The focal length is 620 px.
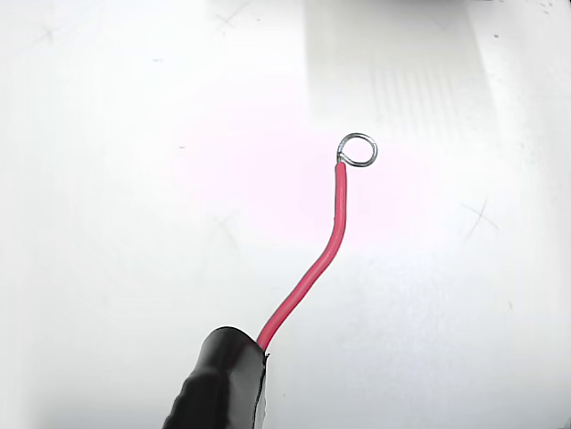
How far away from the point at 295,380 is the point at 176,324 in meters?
0.052

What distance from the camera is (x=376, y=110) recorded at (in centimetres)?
27.9

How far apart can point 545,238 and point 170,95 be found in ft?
0.611

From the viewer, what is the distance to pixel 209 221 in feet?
0.842

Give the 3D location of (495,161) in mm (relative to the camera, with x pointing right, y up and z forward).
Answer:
(87, 25, 265)

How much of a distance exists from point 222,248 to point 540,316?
0.134 metres

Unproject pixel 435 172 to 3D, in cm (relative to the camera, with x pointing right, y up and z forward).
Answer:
(5.8, 2.0, 26.4)

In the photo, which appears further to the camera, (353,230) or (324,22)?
(324,22)

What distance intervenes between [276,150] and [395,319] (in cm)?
9.1

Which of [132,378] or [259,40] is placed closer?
[132,378]

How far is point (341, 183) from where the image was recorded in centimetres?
26.3

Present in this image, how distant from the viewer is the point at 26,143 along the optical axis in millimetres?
278

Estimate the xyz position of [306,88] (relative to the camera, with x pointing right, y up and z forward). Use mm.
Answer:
(2, 61, 286)

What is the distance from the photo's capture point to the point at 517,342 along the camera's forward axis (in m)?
0.228

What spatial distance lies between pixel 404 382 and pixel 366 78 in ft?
0.473

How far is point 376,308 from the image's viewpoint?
0.238 m

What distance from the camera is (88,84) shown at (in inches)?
11.52

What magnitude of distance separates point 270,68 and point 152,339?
0.462 ft

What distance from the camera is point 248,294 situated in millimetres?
242

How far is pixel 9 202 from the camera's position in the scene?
264mm

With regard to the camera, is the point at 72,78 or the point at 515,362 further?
the point at 72,78
